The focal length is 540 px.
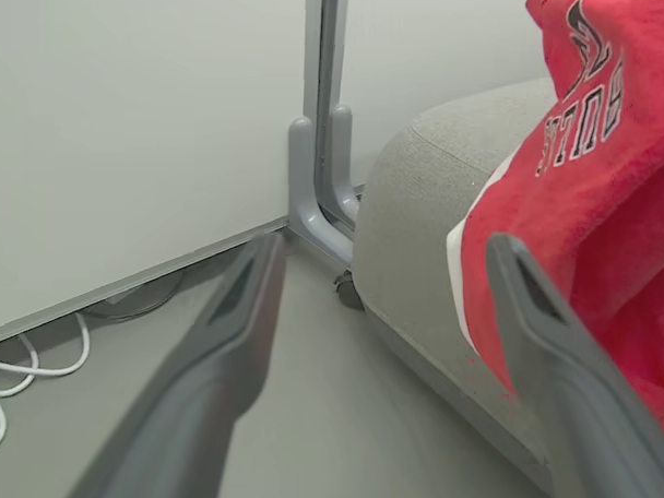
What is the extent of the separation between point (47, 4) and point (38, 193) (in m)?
0.196

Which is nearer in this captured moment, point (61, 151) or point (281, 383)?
point (61, 151)

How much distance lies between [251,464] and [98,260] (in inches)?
12.00

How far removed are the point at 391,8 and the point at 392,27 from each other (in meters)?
0.030

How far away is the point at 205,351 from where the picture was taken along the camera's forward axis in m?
0.078

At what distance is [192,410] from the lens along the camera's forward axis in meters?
0.071

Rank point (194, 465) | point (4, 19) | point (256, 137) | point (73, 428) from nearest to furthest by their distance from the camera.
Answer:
1. point (194, 465)
2. point (4, 19)
3. point (73, 428)
4. point (256, 137)

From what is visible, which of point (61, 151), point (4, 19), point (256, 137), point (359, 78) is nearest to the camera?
point (4, 19)

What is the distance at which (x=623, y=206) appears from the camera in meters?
0.145

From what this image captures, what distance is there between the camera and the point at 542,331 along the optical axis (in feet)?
0.230

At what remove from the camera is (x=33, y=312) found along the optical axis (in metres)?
0.669

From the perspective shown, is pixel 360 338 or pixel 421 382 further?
pixel 360 338

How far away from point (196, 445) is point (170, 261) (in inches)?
28.13

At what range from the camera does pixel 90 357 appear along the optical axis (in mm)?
725

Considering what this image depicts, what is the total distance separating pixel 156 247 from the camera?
73.0 cm

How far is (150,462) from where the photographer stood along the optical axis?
0.065 m

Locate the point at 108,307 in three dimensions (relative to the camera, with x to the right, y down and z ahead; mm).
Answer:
(-308, 79, 789)

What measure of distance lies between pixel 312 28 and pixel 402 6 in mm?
171

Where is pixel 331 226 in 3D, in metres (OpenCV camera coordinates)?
(-0.001, -0.036, 0.846)

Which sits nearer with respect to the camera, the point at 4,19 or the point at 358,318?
the point at 4,19

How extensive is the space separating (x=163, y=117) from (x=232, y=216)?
0.189m

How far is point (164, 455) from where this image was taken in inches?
2.61

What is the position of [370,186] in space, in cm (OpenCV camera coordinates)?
(4.3, -7.1, 59.1)
